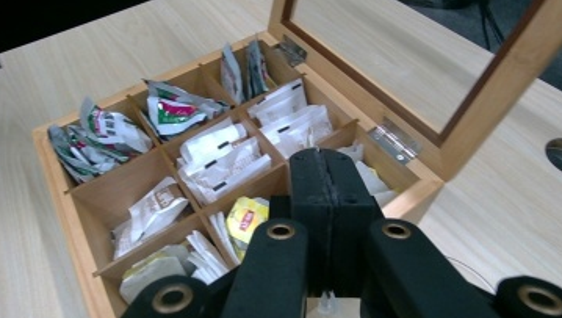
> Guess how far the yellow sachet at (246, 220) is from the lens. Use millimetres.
234 mm
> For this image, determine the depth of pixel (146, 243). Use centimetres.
21 cm
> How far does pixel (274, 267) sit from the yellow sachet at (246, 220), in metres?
0.18 m
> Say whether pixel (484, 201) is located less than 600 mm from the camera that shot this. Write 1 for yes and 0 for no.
1
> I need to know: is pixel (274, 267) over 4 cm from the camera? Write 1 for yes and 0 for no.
1
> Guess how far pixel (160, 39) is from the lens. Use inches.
18 in
